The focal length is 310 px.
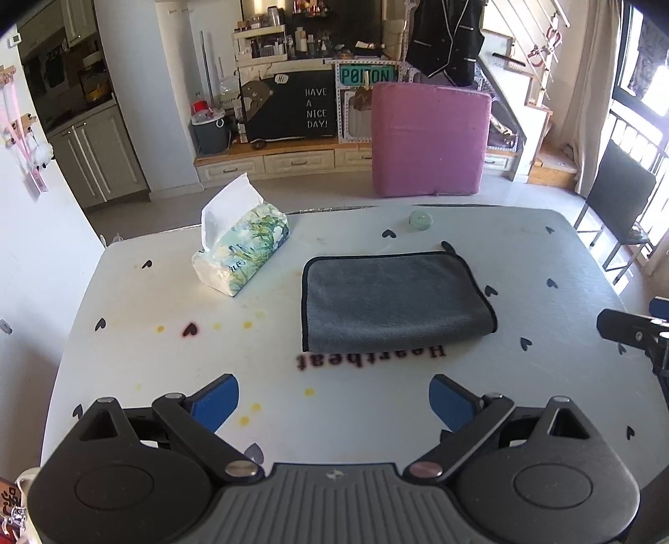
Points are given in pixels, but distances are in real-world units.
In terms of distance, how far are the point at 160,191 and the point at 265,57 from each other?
4.131ft

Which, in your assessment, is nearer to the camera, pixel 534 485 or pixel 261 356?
pixel 534 485

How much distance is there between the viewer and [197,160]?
6.201ft

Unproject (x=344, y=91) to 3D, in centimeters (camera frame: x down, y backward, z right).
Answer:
(-130.3, -157.7, 6.7)

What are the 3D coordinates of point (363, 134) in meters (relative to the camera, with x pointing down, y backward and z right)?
(-1.125, -1.835, 0.202)

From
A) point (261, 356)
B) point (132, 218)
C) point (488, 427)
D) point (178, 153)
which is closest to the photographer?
point (488, 427)

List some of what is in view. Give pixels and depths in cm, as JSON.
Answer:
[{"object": "small green round lid", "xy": [420, 220], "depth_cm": 60.9}, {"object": "floral tissue pack", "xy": [240, 255], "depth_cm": 48.9}, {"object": "white table", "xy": [376, 410], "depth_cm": 39.7}, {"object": "pink cushion", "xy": [430, 140], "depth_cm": 162.8}]

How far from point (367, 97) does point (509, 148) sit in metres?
1.19

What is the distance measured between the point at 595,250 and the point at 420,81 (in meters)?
1.65

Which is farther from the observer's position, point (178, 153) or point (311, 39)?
point (178, 153)

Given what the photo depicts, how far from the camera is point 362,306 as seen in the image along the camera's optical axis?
484mm

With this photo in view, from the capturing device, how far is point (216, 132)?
1.78 m

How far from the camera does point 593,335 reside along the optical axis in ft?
1.45

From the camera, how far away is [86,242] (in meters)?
0.95

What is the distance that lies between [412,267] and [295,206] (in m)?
1.48

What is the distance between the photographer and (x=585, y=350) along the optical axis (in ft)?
1.40

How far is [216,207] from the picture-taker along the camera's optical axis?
0.47m

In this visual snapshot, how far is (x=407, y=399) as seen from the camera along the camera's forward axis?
0.40 metres
